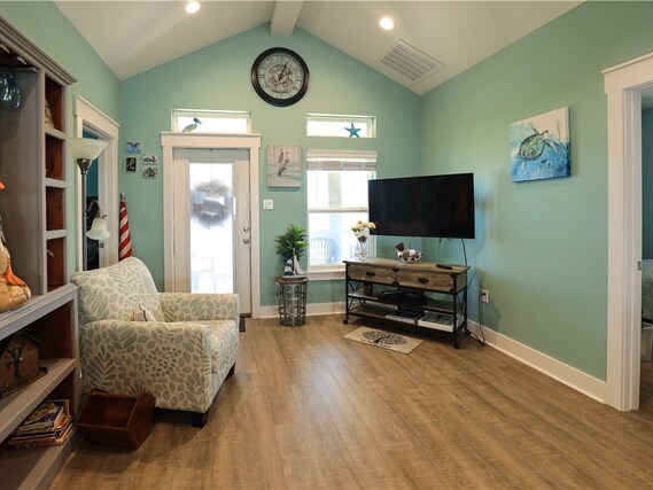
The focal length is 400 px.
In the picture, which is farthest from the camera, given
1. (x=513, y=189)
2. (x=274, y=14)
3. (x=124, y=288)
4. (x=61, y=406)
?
(x=274, y=14)

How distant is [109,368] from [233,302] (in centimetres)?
89

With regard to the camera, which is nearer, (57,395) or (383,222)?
(57,395)

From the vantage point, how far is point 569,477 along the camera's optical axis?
179cm

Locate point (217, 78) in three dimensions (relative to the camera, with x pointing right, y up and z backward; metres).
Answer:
(-1.16, 1.77, -4.27)

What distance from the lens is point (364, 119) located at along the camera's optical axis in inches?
186

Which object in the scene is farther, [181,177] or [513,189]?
[181,177]

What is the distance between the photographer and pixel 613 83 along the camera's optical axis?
2376mm

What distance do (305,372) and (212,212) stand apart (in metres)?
2.19

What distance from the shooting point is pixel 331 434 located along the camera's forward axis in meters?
2.15

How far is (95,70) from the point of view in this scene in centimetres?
325

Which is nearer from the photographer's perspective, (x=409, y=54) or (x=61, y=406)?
(x=61, y=406)

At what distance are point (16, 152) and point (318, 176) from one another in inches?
124

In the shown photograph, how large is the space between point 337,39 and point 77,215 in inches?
122

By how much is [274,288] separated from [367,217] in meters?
1.35

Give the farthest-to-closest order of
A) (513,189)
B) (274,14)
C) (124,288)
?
(274,14), (513,189), (124,288)

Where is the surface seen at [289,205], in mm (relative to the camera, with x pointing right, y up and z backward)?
(-409, 435, -4487)

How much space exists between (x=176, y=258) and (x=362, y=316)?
206 centimetres

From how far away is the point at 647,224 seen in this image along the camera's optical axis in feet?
16.4

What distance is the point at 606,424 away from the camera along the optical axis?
7.34 feet

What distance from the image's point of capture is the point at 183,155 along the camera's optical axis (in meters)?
4.27

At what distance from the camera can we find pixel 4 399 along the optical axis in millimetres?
1612

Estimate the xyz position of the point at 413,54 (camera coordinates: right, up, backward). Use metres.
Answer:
(0.87, 1.90, -4.01)
